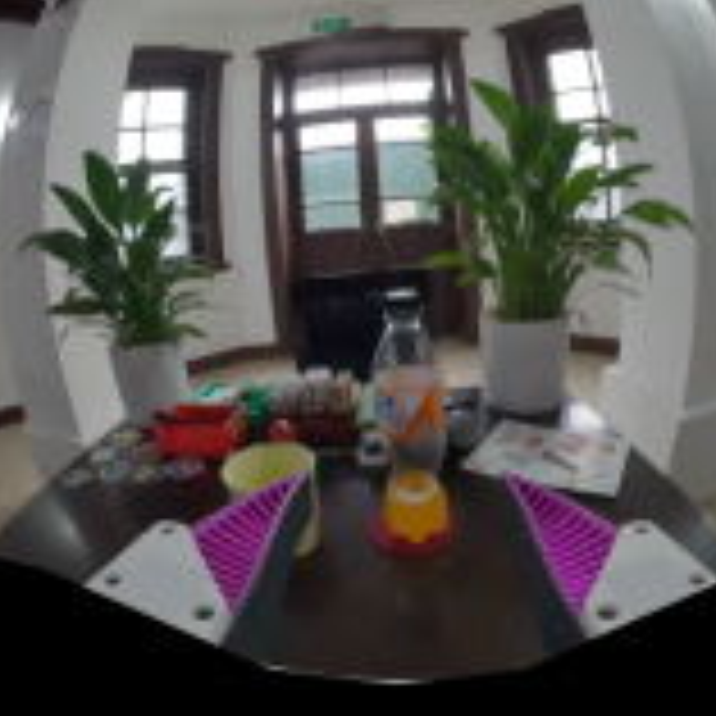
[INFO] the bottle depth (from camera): 34 centimetres
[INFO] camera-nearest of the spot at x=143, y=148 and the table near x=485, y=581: The table near x=485, y=581
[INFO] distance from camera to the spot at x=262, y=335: 343 centimetres
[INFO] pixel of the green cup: x=257, y=462
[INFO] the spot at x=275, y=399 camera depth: 64 centimetres
